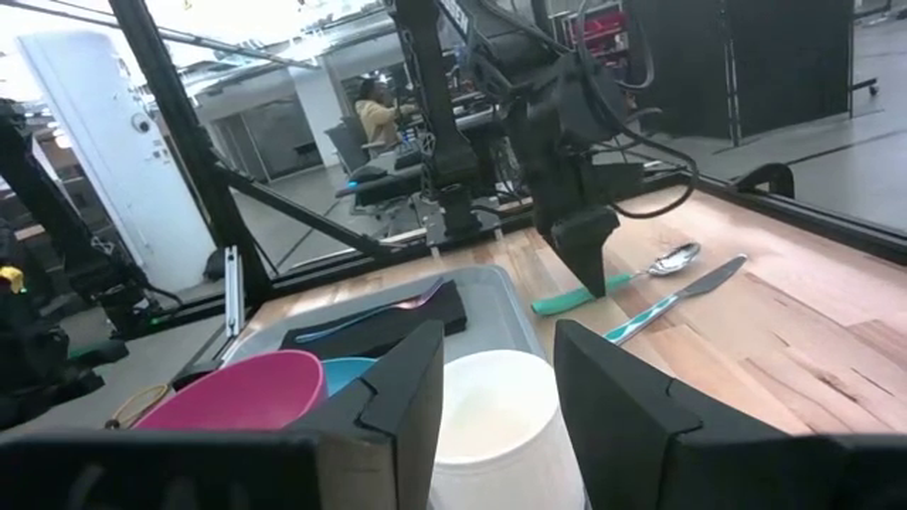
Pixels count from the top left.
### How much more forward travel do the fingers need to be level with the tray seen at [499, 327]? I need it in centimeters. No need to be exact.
34 centimeters.

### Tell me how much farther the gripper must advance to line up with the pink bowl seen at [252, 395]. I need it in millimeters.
207 millimeters.

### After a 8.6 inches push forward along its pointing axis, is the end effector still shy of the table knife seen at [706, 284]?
Yes.

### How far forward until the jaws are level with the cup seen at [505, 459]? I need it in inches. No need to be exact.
3 inches.

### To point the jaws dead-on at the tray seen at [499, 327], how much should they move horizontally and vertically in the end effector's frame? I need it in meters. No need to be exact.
Right by 0.04 meters and down by 0.19 meters.

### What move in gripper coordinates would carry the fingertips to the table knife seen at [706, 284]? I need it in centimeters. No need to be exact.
Right by 24 centimeters, down by 13 centimeters and forward by 32 centimeters.

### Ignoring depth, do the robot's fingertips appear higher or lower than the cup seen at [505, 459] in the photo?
In the photo, the robot's fingertips appear higher than the cup seen at [505, 459].

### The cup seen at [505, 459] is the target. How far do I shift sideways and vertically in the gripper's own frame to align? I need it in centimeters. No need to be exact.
Right by 1 centimeter and down by 11 centimeters.

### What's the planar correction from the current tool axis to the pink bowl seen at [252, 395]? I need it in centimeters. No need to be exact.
Left by 17 centimeters and down by 18 centimeters.

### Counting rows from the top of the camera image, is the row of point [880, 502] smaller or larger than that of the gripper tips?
The row number is larger for point [880, 502].

